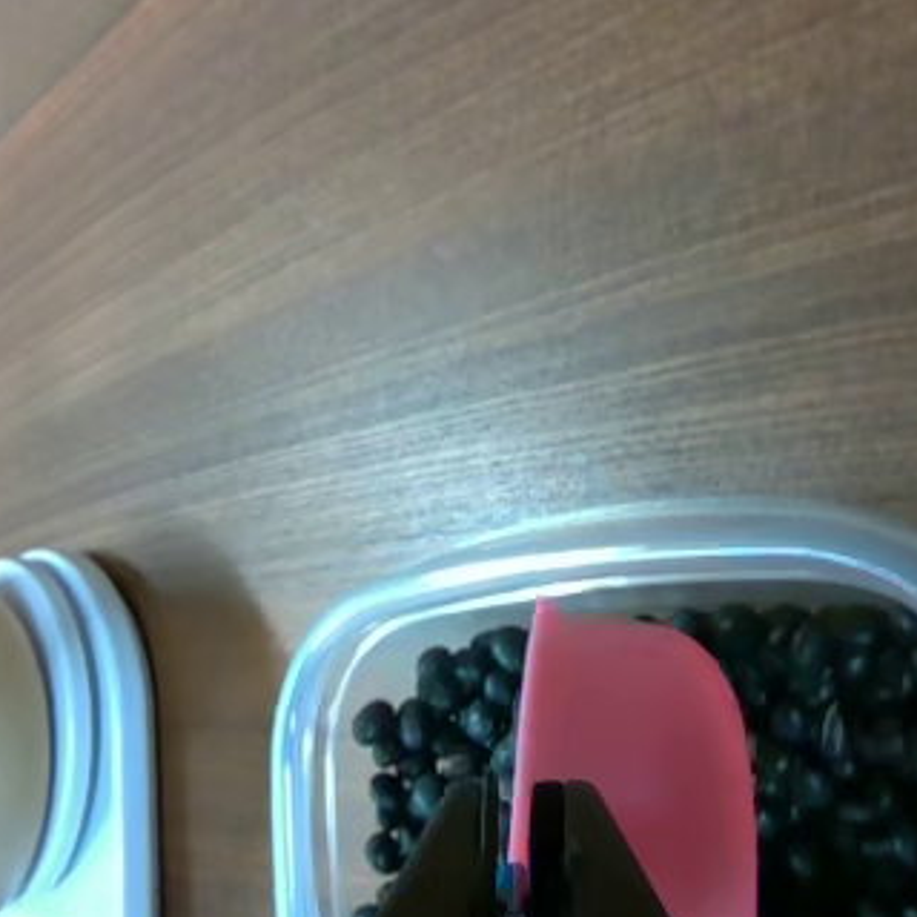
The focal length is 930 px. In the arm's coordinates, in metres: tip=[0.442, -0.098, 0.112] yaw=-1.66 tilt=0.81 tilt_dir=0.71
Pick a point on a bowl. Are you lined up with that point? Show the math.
Bowl: pixel (629, 560)
Going straight down, the gripper lands at: (850, 717)
Offset right in the picture ≈ -0.020 m
Offset up in the picture ≈ 0.028 m
Picture right, in the arm's axes = (cos(yaw), sin(yaw)) = (cos(-1.66), sin(-1.66)) = (-0.089, -0.996)
Picture up, in the arm's axes = (-sin(yaw), cos(yaw)) = (0.996, -0.089)
Move = offset right × picture right + offset up × picture up = -0.020 × (-0.089, -0.996) + 0.028 × (0.996, -0.089) = (0.030, 0.017) m
Target = tip + move = (0.442, -0.098) + (0.030, 0.017) = (0.472, -0.081) m
Distance to move = √(0.030² + 0.017²) = 0.034 m
Lined up (within 0.02 m)? 0.034 ≥ 0.02, so no
